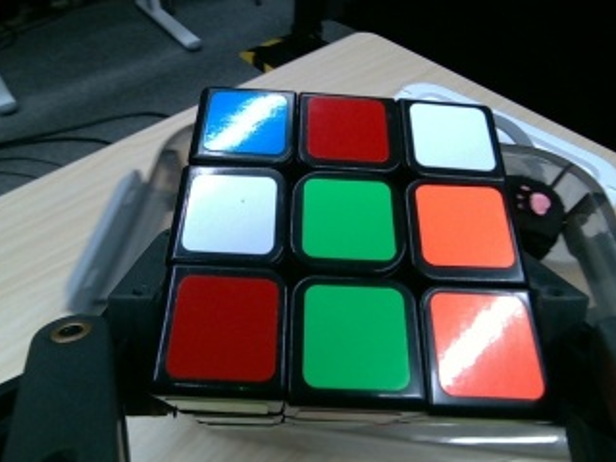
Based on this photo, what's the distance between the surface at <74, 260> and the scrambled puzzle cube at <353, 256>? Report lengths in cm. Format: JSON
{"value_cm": 31.8}
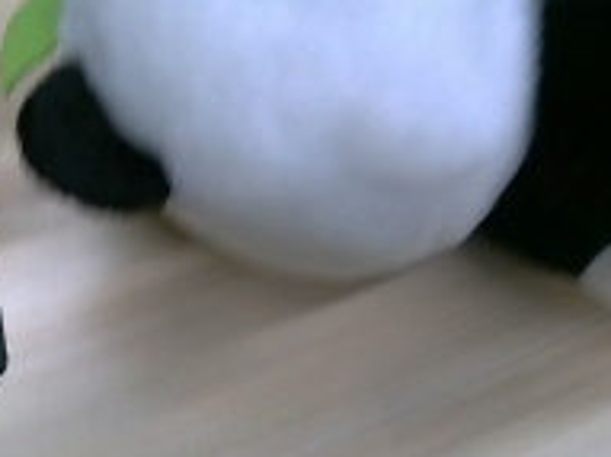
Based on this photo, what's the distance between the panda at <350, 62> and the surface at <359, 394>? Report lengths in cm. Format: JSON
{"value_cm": 9.3}
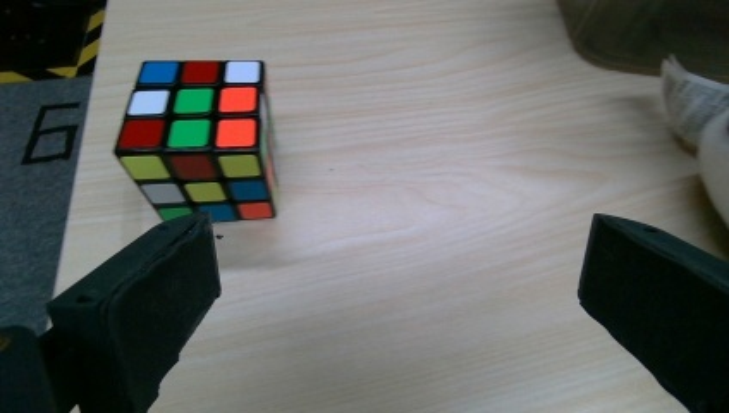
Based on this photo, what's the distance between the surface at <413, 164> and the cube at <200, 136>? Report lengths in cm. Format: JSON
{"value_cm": 11.9}
